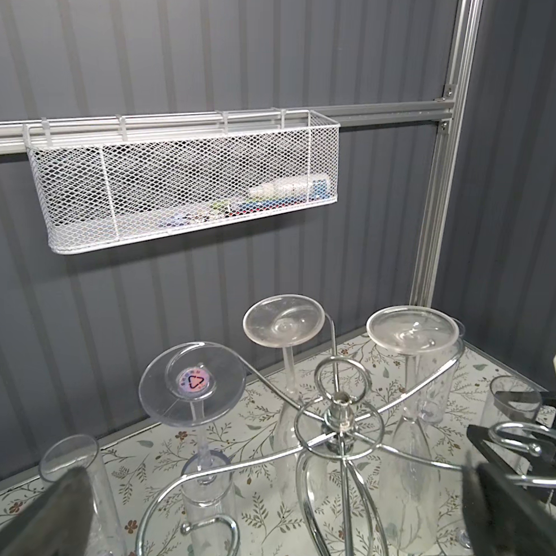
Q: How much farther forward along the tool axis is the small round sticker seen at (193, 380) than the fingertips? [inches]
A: 5.5
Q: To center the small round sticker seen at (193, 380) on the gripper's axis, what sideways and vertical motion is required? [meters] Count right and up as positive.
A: [-0.056, -0.093]
